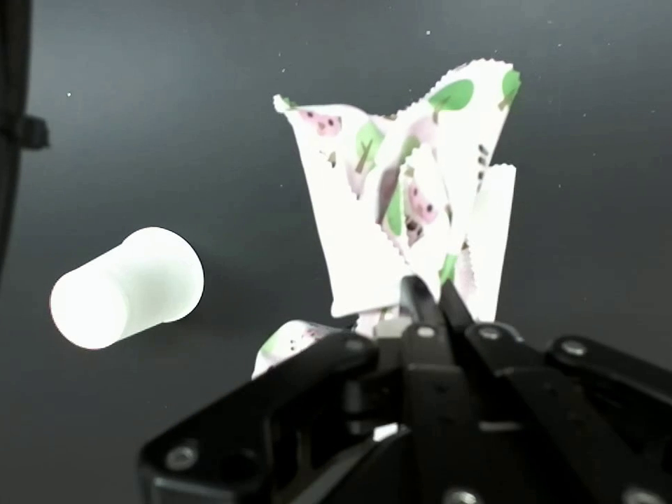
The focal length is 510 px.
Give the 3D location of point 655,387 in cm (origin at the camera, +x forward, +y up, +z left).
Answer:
(10.6, -2.8, -6.6)

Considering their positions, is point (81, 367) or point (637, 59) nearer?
point (637, 59)

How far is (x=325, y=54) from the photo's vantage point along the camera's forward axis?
0.43 meters

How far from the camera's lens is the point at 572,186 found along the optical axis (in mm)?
417

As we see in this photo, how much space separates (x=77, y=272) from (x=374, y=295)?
0.29 meters

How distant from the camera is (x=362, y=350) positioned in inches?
4.68

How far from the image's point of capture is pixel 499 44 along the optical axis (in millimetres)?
405

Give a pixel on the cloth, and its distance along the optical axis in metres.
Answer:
(376, 209), 0.165 metres

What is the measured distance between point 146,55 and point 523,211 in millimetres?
349

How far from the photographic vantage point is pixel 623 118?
402 millimetres

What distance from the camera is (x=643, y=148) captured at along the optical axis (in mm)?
404

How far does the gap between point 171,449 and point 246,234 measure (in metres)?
0.39

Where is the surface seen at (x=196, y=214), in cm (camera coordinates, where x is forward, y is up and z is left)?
(46.8, 3.4, 12.7)

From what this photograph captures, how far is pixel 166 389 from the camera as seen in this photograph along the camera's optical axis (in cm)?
50.9

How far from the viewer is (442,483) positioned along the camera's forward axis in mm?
72

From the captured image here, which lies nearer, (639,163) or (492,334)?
(492,334)

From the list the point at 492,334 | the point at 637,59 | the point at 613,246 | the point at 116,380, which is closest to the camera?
the point at 492,334

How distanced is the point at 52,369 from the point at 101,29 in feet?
1.09
